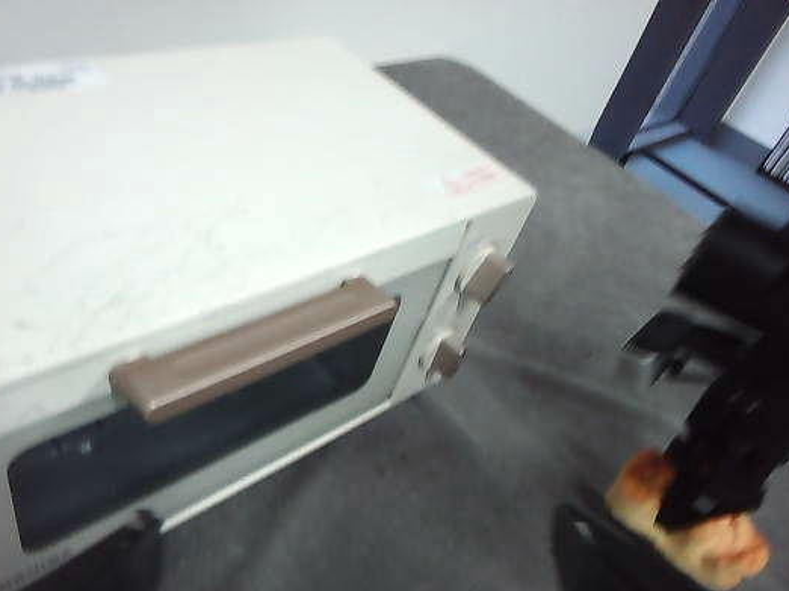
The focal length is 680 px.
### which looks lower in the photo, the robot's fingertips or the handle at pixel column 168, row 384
The robot's fingertips are lower in the photo.

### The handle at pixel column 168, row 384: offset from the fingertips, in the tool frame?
Go 7.3 centimeters to the left, 2.8 centimeters down and 13.6 centimeters forward.

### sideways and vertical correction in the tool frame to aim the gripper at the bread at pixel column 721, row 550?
The alignment correction needed for the bread at pixel column 721, row 550 in gripper coordinates is 23.3 centimeters to the right and 19.9 centimeters down.

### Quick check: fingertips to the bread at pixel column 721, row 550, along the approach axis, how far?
Approximately 27.0 centimeters.

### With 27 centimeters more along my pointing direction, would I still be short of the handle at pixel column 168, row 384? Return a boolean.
false

